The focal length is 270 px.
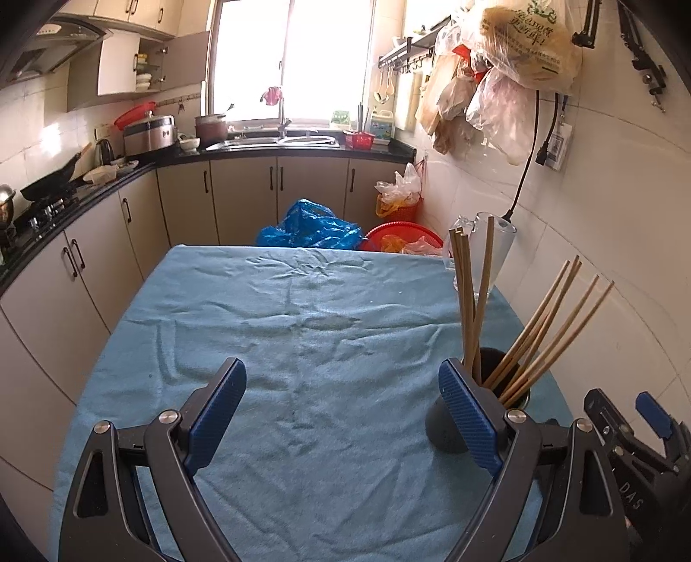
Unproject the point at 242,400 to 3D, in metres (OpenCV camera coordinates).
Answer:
(-0.112, 0.126, 0.264)

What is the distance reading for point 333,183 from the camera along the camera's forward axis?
4.285 feet

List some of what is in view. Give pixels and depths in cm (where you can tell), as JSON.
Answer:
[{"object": "holder", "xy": [443, 426], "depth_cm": 22.5}, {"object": "blue bag", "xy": [311, 229]}]

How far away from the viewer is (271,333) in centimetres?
35.0

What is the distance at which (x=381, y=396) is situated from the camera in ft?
0.96

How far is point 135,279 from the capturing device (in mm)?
1052

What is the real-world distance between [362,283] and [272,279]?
156 millimetres

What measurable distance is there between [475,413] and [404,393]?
23.7cm

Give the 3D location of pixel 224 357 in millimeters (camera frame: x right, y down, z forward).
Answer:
(-150, 88, 307)

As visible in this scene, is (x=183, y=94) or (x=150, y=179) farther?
(x=183, y=94)

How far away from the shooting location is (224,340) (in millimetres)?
329

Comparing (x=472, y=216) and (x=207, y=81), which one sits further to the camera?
(x=207, y=81)

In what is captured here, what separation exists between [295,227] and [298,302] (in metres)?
0.53

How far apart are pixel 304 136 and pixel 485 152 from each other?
4.017 ft

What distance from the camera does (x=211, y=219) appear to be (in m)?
1.35

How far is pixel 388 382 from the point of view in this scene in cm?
30.9

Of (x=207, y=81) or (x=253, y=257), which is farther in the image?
(x=207, y=81)

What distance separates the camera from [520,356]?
21.2 centimetres
